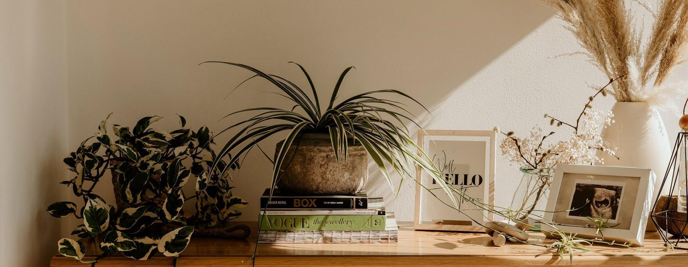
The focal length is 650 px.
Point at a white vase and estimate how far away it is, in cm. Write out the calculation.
Pixel: (638, 142)
Opposite edges: (623, 102), (655, 230)
Apparent size = √((655 − 623)² + (230 − 102)²) = 132 px
Physical size ≈ 32.5 cm
Distance from the camera = focal length × physical size ÷ apparent size = 650 × 32.5 ÷ 132 = 160.0 cm
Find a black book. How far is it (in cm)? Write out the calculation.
Pixel: (313, 201)
Opposite edges: (260, 200), (381, 200)
Apparent size = 381 − 260 = 121 px
Physical size ≈ 27.8 cm
Distance from the camera = focal length × physical size ÷ apparent size = 650 × 27.8 ÷ 121 = 149.3 cm
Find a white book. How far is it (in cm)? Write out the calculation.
Pixel: (324, 212)
Opposite edges: (261, 212), (383, 212)
Apparent size = 383 − 261 = 122 px
Physical size ≈ 28.2 cm
Distance from the camera = focal length × physical size ÷ apparent size = 650 × 28.2 ÷ 122 = 150.2 cm
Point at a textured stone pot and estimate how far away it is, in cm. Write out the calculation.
Pixel: (322, 167)
Opposite edges: (282, 165), (367, 169)
Apparent size = √((367 − 282)² + (169 − 165)²) = 85 px
Physical size ≈ 19.6 cm
Distance from the camera = focal length × physical size ÷ apparent size = 650 × 19.6 ÷ 85 = 149.9 cm
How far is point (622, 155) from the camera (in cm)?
160.1
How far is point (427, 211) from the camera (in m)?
1.629
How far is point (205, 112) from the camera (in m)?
1.722
